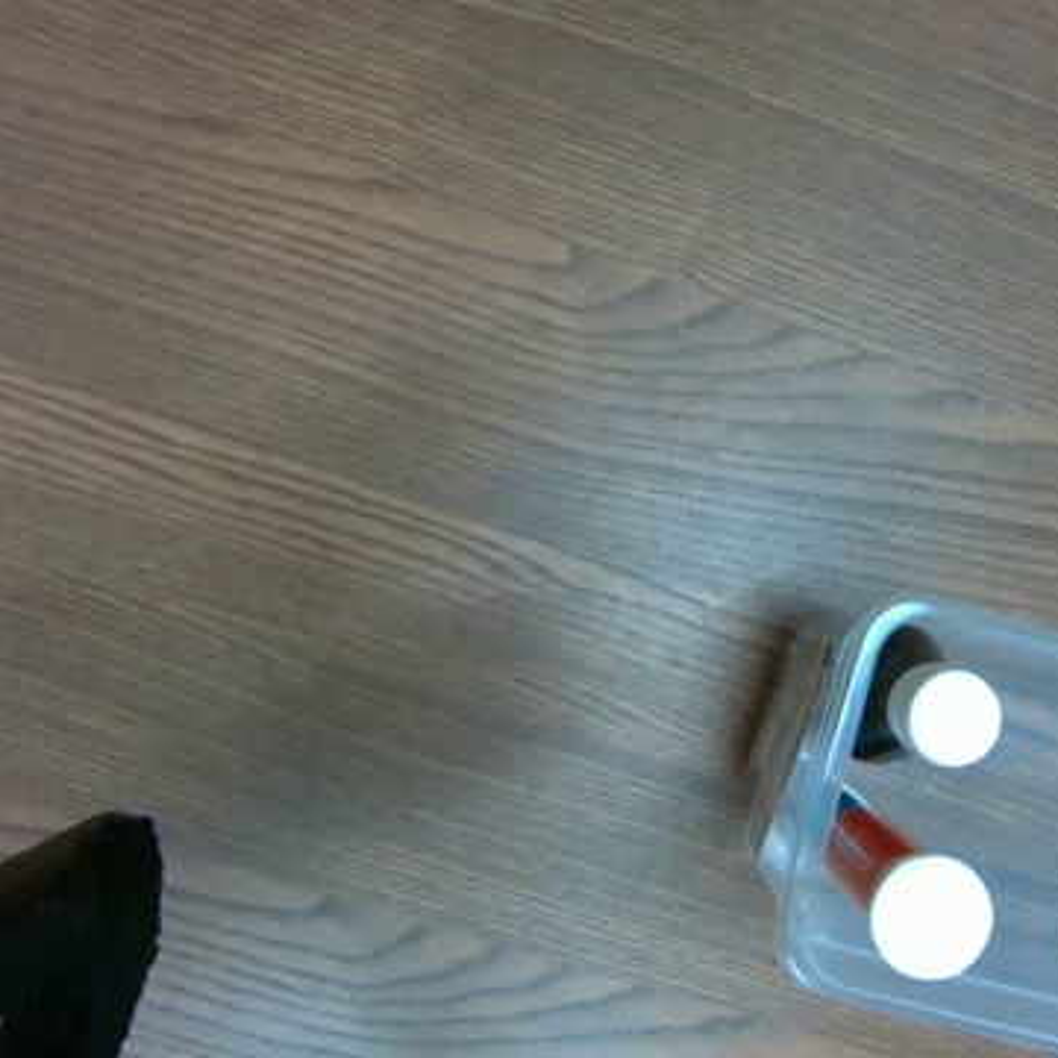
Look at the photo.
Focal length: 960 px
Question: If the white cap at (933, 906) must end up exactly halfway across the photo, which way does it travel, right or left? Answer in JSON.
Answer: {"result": "left"}

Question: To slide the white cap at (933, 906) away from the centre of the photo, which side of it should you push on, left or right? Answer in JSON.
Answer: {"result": "left"}

